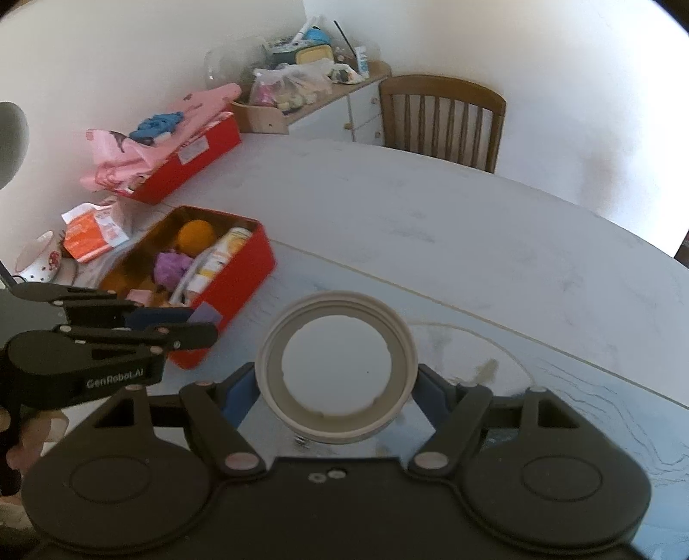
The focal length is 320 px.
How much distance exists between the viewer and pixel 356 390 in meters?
0.124

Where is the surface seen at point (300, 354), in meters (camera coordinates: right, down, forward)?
(-0.015, 0.025, 0.131)

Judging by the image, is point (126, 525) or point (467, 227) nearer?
point (126, 525)

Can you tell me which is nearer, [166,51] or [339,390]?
[339,390]

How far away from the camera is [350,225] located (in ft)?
1.416

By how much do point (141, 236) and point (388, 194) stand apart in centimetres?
44.8

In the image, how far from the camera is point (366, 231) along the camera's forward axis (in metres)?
0.418

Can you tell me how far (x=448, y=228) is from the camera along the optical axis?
0.400 meters

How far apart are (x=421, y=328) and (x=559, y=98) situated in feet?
3.243

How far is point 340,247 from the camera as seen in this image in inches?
15.95

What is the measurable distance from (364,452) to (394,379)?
0.500 feet

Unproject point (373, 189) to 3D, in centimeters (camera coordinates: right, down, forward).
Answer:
(5.7, -16.2, 47.9)

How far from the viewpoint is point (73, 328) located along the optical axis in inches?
4.90

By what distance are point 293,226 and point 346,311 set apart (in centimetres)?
33.3

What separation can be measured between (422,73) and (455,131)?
248 mm

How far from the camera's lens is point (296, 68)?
27.35 inches

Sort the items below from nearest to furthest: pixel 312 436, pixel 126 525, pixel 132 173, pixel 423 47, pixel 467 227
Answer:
pixel 126 525 → pixel 312 436 → pixel 467 227 → pixel 132 173 → pixel 423 47

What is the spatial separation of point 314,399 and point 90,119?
869 mm

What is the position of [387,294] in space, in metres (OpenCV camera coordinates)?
(0.054, 0.000, 0.346)

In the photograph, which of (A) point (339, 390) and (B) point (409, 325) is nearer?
(A) point (339, 390)

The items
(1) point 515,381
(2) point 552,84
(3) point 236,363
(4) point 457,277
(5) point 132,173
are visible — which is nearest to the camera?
(1) point 515,381

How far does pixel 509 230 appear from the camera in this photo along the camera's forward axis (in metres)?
0.384

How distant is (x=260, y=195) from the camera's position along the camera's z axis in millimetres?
521
